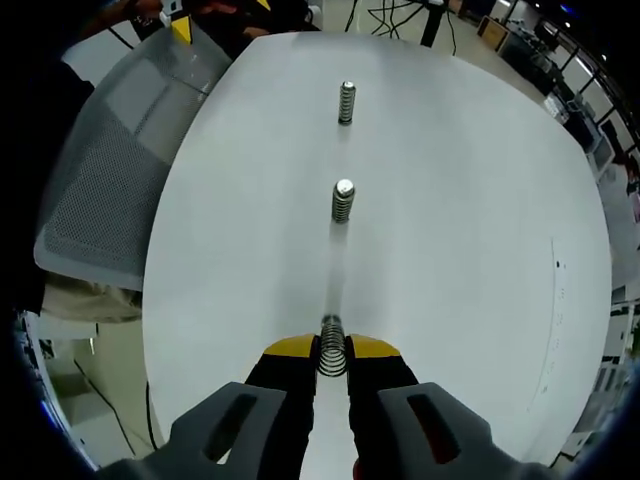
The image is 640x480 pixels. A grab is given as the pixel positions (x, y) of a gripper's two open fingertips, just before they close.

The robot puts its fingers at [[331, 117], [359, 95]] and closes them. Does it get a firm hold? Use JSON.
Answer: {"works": true}

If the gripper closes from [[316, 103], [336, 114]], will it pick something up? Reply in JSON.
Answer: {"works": false, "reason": "slips"}

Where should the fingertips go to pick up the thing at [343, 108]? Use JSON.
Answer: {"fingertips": [[329, 104], [363, 107]]}

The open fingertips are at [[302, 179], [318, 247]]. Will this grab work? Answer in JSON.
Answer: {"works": false, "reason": "misses"}

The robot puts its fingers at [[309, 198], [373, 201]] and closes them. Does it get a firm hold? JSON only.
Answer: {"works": true}

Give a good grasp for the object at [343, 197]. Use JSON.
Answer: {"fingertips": [[319, 207], [363, 204]]}

